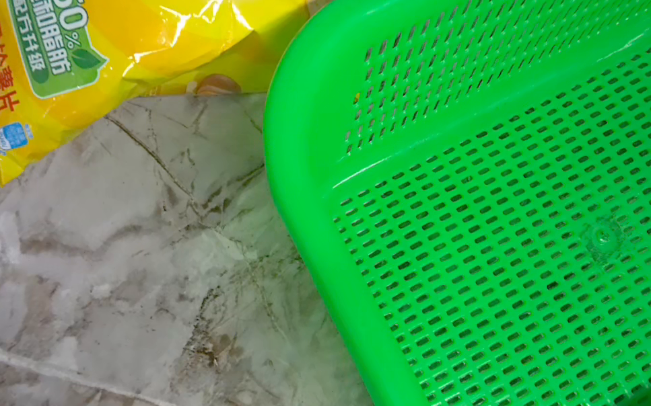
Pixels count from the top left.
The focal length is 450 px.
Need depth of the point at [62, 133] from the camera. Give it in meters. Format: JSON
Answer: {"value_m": 0.205}
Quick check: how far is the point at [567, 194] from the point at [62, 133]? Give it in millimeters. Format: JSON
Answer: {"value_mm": 282}
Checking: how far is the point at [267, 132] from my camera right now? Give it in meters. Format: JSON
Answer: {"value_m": 0.179}
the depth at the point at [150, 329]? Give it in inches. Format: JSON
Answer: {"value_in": 8.9}
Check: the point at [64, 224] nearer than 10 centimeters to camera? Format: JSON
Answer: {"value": false}
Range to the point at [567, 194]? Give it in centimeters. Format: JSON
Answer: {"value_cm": 30.7}
